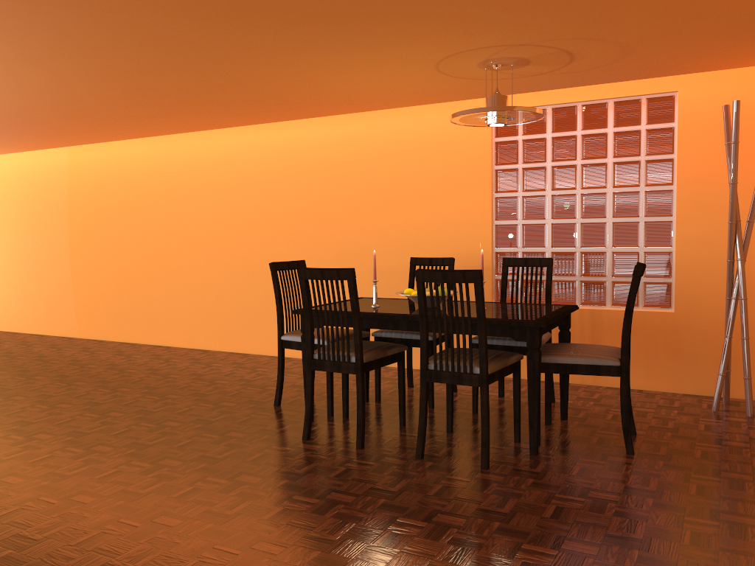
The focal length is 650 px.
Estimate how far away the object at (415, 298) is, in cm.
328.7
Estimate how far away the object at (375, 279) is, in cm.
332.9
